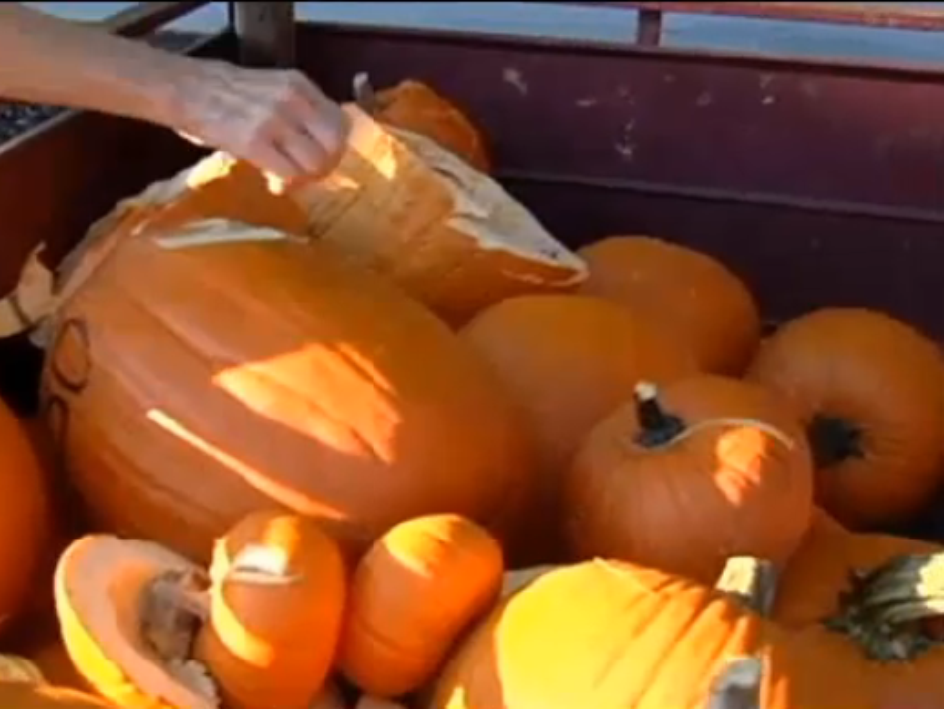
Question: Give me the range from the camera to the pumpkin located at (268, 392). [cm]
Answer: The camera is 197.8 centimetres from the pumpkin located at (268, 392).

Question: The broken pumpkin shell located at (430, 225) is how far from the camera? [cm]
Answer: I'd say 229.6 centimetres.

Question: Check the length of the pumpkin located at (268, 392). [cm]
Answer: Best guess, 35.4 centimetres.

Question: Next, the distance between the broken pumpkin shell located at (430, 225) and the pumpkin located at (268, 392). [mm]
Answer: Approximately 371 millimetres.

